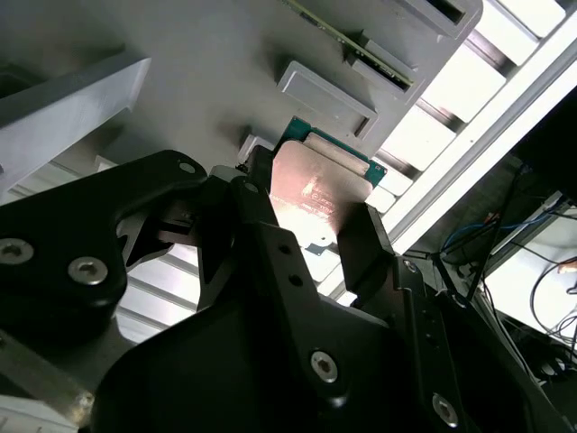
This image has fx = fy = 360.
By my estimate, the surface at [251, 272] is 3.2 inches from the camera.
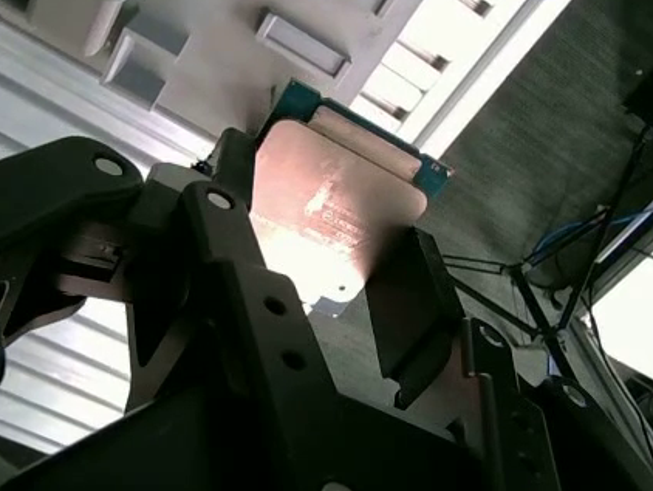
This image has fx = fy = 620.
By my estimate, the surface at [434, 27] is 14.9 inches from the camera.
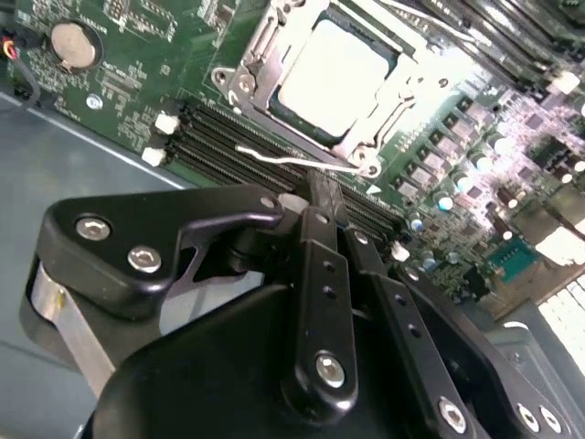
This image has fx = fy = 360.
By my estimate, the surface at [382, 97] is 6.9 inches from the camera.
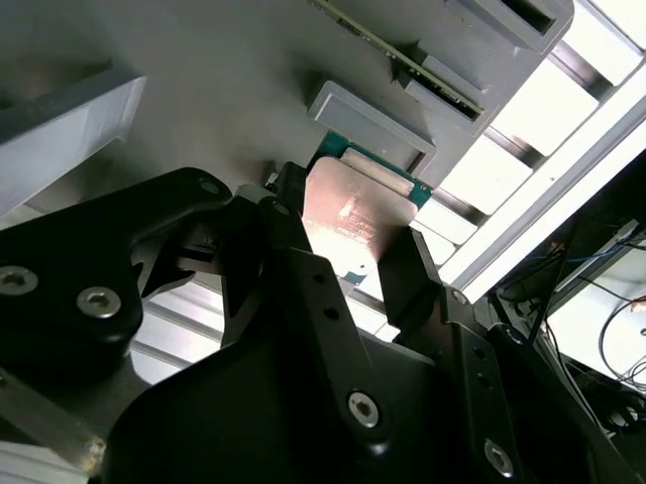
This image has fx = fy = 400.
By my estimate, the surface at [601, 273] is 44.0 inches from the camera.
